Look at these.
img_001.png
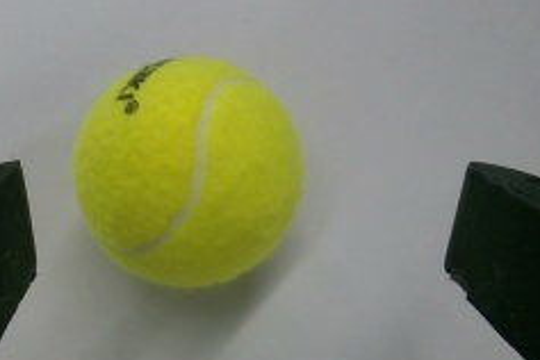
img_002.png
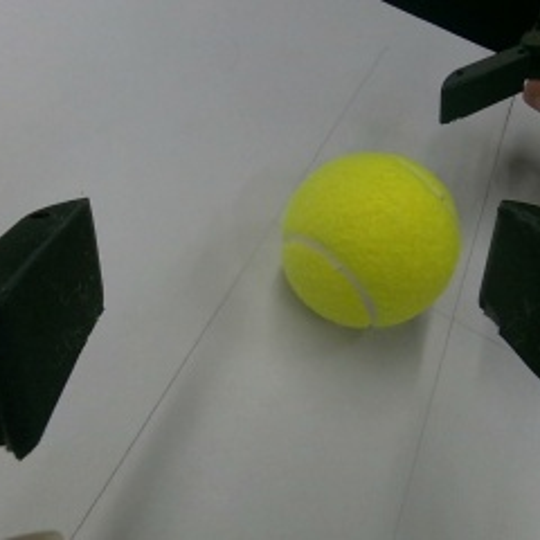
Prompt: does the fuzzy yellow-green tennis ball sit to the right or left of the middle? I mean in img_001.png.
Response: left

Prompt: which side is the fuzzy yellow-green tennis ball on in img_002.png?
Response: right

